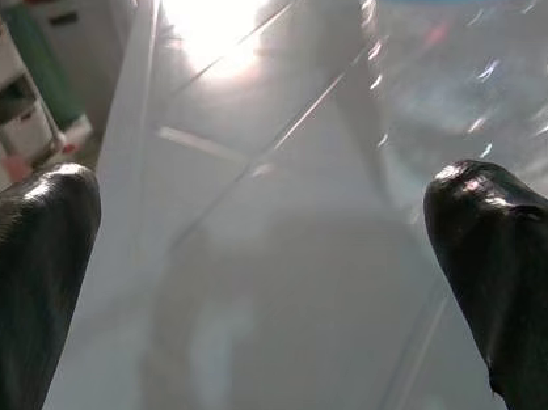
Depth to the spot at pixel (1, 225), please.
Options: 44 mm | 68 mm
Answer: 68 mm
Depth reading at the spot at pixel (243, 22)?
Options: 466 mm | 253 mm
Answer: 466 mm
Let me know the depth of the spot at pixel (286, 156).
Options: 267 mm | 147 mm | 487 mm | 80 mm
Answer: 267 mm
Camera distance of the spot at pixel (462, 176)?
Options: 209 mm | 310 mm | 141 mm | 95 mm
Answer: 95 mm
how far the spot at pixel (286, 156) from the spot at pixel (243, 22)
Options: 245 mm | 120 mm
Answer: 245 mm
